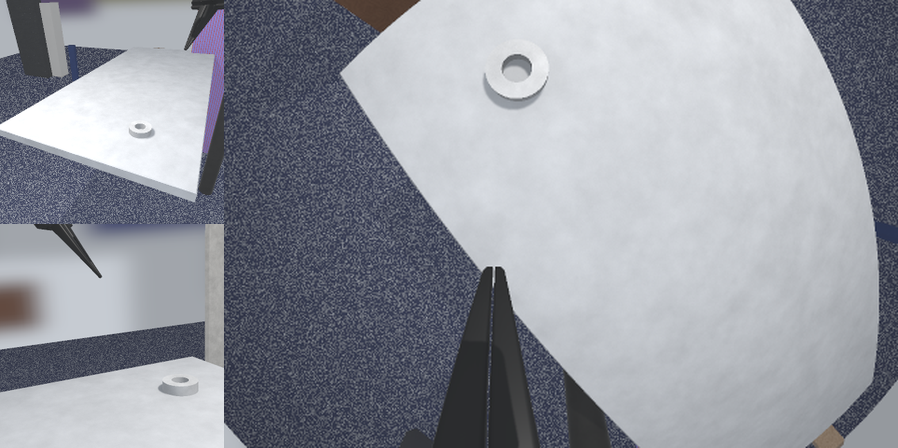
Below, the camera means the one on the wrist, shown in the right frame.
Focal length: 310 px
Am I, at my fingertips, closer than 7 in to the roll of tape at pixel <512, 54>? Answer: No.
